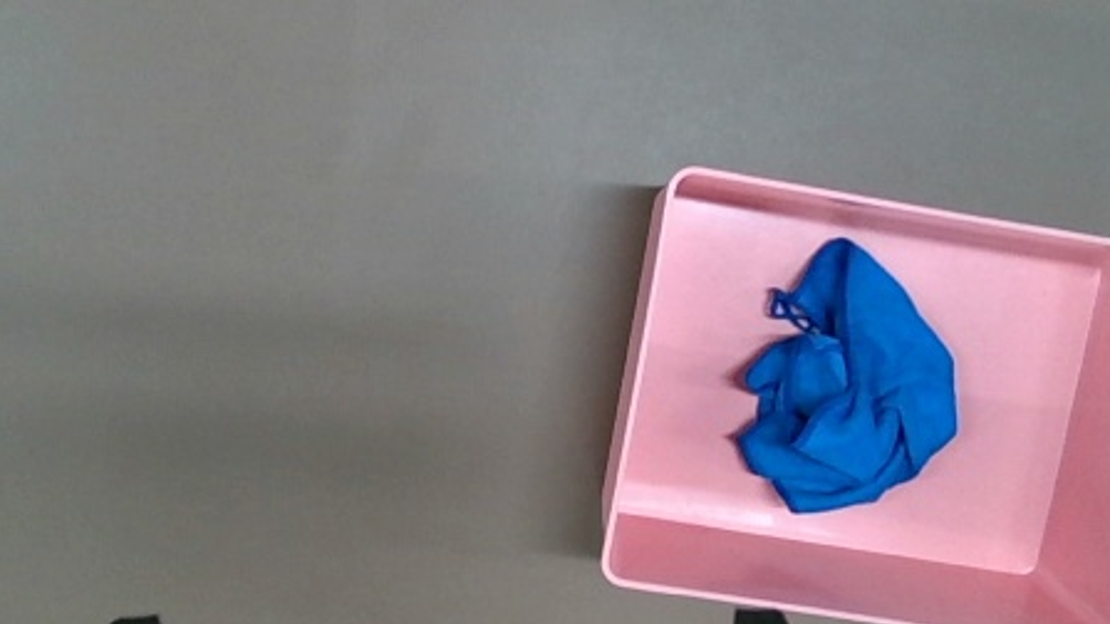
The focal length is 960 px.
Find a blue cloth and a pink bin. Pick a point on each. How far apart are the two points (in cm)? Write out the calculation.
Blue cloth: at (858, 390), depth ≈ 60.5 cm
Pink bin: at (1029, 538), depth ≈ 65.3 cm
Gap in the image plane ≈ 17.3 cm
Depth gap = 65.3 − 60.5 = 4.8 cm
Straight-line distance = √(gap in the image plane² + depth gap²) = √(17.3² + 4.8²) = 18.0 cm
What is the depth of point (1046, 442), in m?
0.646
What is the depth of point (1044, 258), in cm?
63.3
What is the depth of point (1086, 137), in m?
0.629
